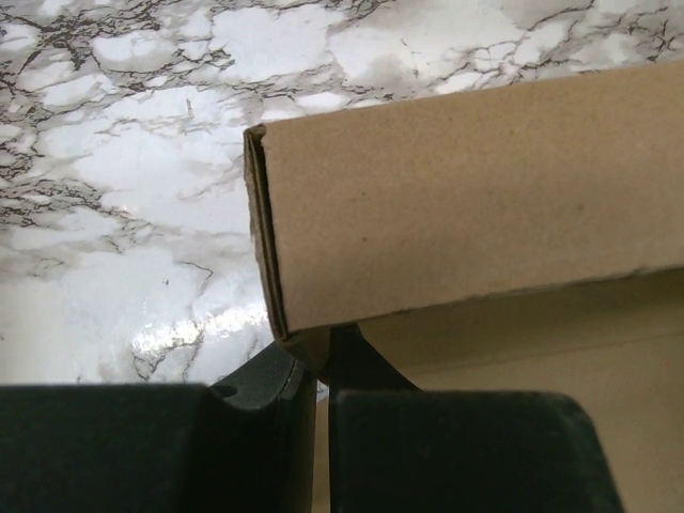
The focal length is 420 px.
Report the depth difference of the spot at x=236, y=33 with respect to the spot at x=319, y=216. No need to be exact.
Approximately 0.13 m

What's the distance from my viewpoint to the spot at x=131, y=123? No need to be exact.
Approximately 0.19 m

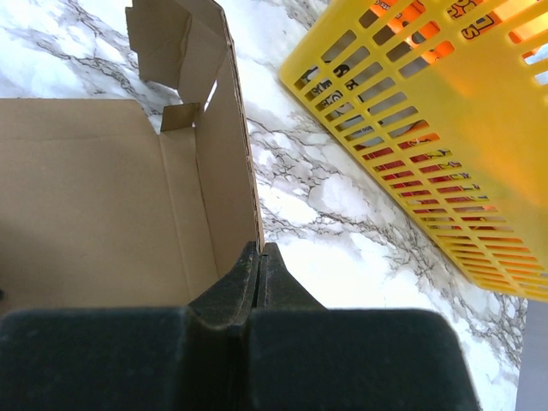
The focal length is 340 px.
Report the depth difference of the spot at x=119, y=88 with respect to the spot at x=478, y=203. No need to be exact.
Approximately -0.04 m

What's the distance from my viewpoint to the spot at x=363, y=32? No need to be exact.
Approximately 0.23 m

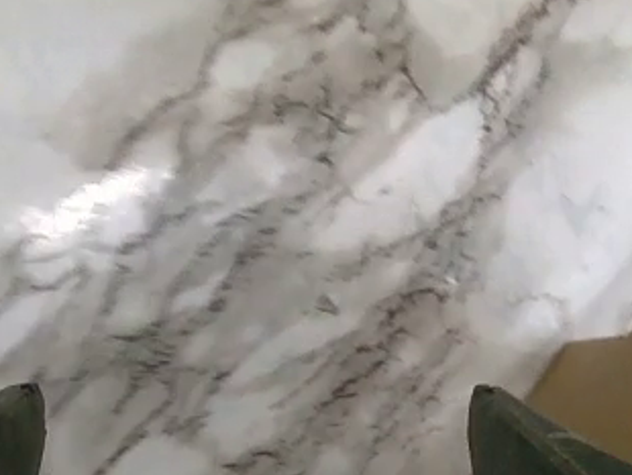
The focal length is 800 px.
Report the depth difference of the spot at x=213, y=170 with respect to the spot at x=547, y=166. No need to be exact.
Approximately -0.05 m

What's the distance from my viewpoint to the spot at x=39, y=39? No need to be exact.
Approximately 0.20 m

